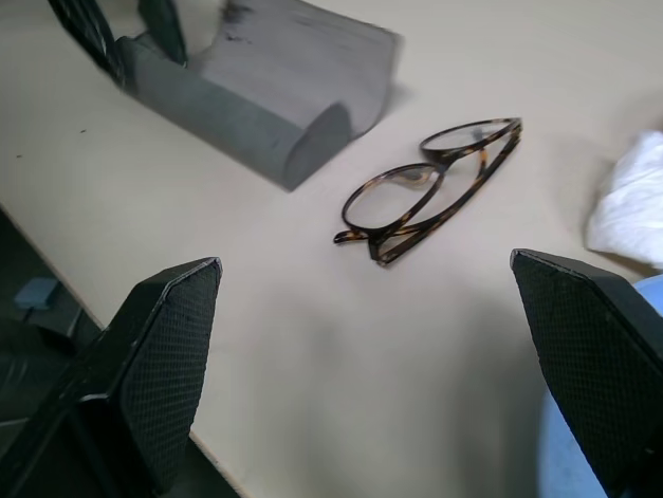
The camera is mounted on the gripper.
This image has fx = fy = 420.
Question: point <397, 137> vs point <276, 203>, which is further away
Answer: point <397, 137>

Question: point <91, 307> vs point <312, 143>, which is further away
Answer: point <312, 143>

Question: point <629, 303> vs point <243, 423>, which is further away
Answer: point <243, 423>

